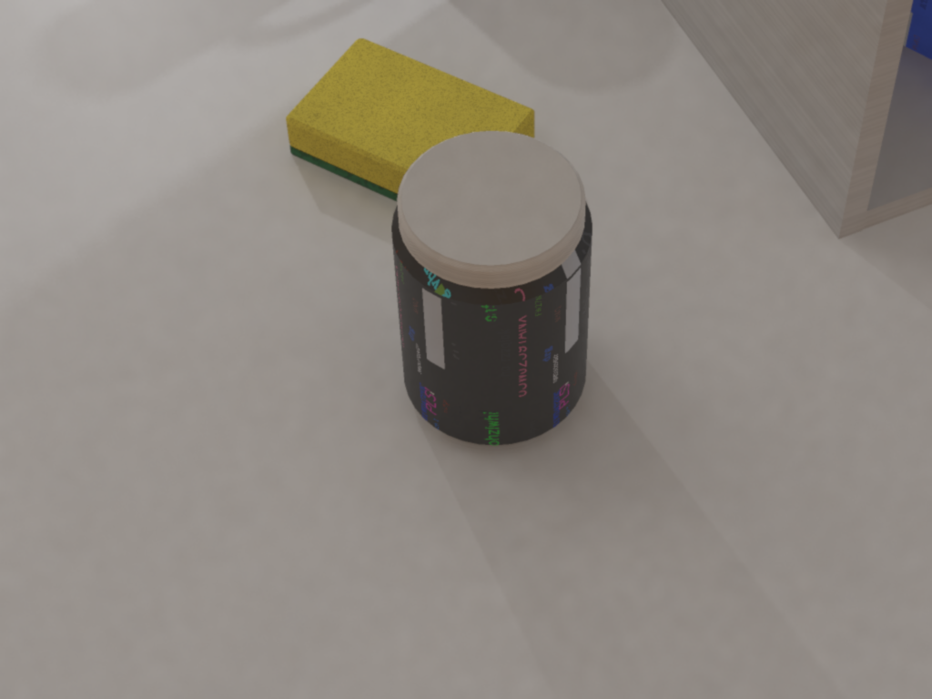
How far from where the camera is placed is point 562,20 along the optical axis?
1.075 metres

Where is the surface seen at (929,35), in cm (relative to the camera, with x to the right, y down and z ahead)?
(25.0, -16.9, 101.6)

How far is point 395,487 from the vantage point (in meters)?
0.885

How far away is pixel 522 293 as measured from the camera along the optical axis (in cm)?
80.7

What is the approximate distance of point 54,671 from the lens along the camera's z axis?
0.831 meters

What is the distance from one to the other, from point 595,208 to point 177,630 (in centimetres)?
31.6

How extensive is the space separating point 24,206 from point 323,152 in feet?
0.529

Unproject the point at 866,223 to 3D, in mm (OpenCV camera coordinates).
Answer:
(206, -65, 971)

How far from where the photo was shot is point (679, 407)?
90.9 centimetres

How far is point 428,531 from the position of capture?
2.855 feet

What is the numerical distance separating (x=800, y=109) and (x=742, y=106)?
7.0 centimetres

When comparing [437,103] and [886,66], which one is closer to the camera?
[886,66]

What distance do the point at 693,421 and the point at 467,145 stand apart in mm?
179

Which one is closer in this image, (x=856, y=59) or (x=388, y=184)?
(x=856, y=59)

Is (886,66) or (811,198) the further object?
(811,198)

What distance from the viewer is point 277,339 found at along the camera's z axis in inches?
37.01

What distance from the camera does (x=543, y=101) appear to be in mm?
1036

